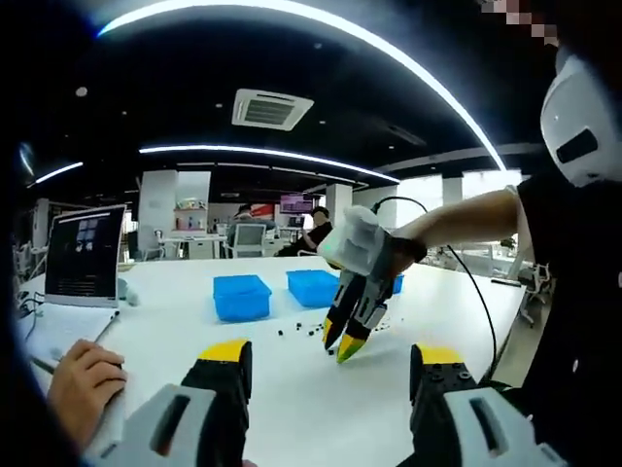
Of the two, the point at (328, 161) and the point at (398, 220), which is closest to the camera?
the point at (328, 161)
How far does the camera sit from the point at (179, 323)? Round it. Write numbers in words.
one foot
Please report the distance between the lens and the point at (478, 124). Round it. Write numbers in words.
six feet
